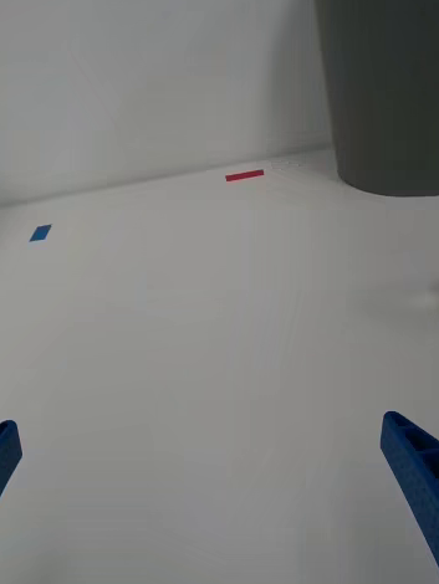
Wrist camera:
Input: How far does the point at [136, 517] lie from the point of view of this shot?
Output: ~9.6 in.
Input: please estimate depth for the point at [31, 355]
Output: ~14.4 in.
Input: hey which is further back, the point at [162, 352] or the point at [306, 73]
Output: The point at [306, 73].
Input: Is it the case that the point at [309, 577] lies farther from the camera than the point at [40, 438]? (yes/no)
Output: No.
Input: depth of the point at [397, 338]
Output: ~12.6 in.
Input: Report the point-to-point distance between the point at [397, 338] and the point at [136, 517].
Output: ~7.6 in.
